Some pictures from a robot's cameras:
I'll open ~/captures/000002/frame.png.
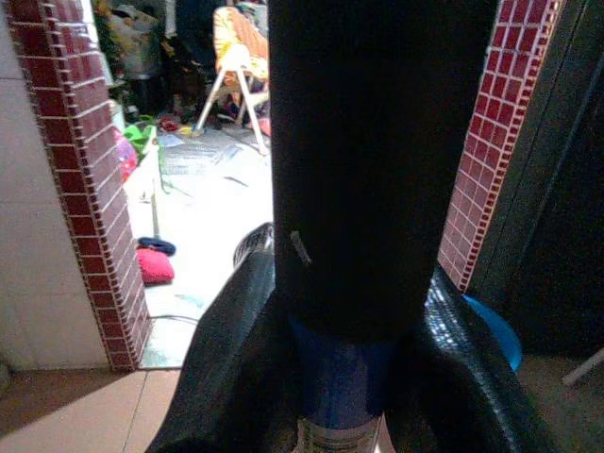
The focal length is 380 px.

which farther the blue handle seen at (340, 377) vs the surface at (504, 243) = surface at (504, 243)
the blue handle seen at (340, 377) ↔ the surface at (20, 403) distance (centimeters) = 118
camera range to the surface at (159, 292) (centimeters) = 130
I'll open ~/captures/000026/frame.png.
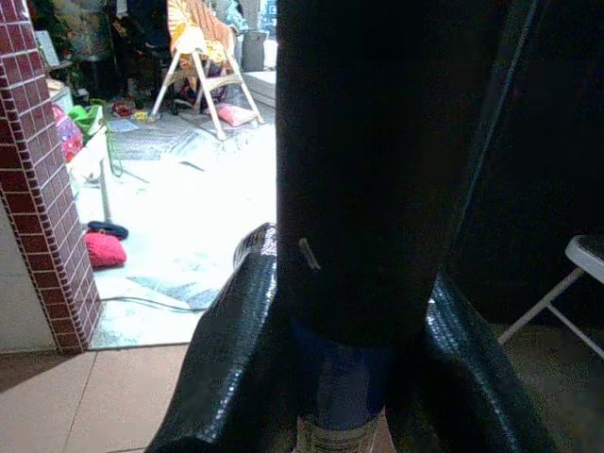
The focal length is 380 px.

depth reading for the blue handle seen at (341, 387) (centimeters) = 6
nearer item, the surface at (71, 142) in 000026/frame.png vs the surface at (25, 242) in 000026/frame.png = surface at (25, 242) in 000026/frame.png
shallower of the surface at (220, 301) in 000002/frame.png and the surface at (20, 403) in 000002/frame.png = surface at (220, 301) in 000002/frame.png
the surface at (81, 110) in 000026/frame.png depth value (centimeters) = 133
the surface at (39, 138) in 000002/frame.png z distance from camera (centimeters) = 71
